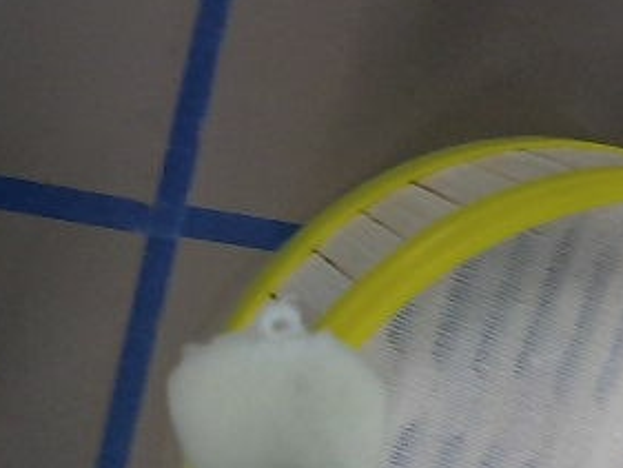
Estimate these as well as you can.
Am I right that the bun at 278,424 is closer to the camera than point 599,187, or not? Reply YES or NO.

YES

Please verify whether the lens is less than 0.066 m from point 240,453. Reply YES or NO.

NO

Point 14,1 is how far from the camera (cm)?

28.5 cm

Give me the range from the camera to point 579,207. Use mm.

277 mm

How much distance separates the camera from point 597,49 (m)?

0.338 m

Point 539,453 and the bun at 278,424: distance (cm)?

20.4 cm

